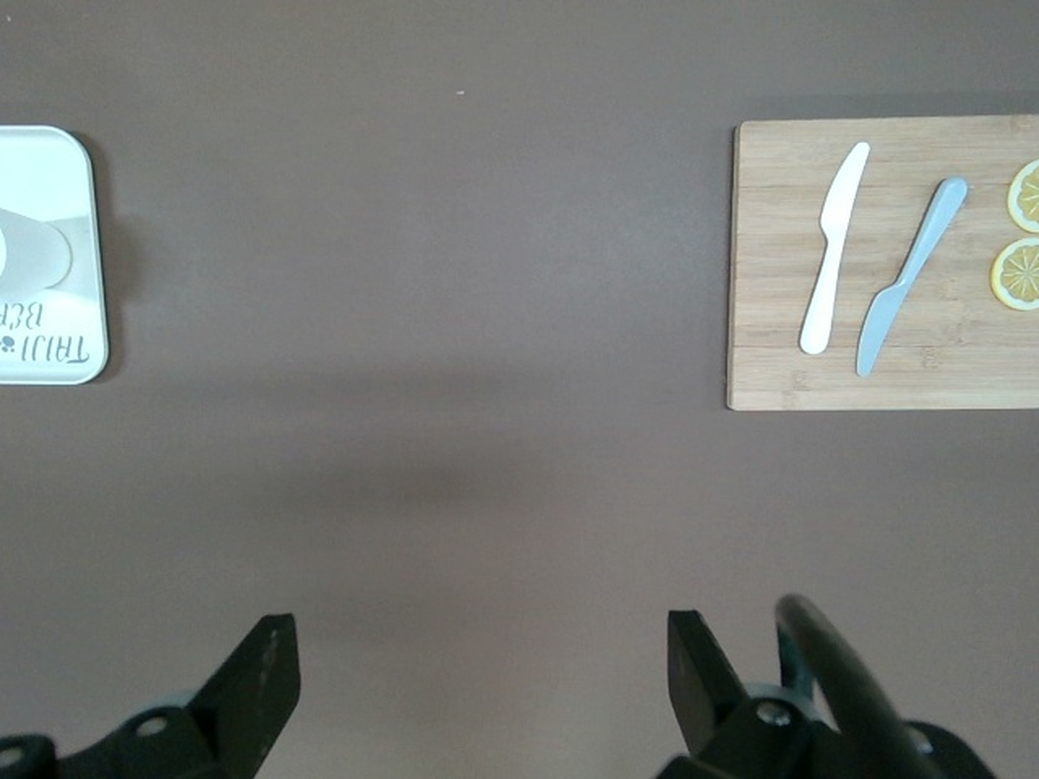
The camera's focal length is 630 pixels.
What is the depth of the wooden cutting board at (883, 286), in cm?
51.9
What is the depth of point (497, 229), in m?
0.536
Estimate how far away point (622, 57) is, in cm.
51.2
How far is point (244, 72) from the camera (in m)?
0.523
